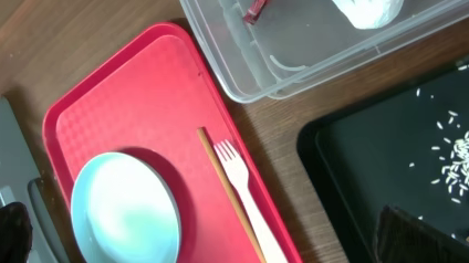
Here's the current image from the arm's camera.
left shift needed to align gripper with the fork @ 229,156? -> No
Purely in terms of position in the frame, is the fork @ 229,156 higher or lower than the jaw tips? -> Higher.
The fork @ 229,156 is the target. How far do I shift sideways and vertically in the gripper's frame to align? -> 2.9 centimeters right; 16.6 centimeters down.
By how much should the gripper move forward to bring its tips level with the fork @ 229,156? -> 26.7 centimeters.
